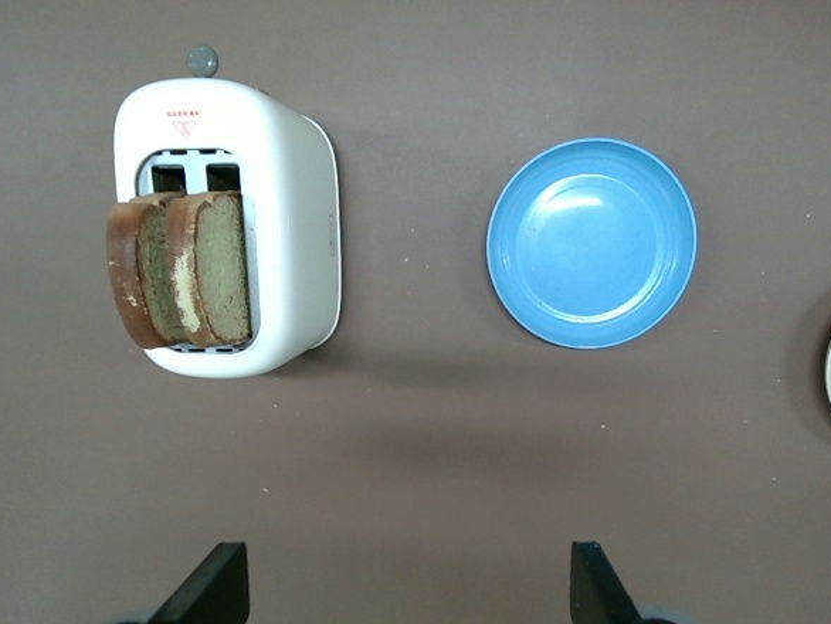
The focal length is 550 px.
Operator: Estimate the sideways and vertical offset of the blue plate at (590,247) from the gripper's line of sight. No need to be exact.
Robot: 15cm right and 13cm up, then it's aligned.
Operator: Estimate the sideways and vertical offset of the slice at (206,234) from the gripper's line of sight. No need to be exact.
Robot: 15cm left and 12cm up, then it's aligned.
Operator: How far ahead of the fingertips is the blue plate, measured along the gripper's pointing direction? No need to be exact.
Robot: I'd say 39cm.
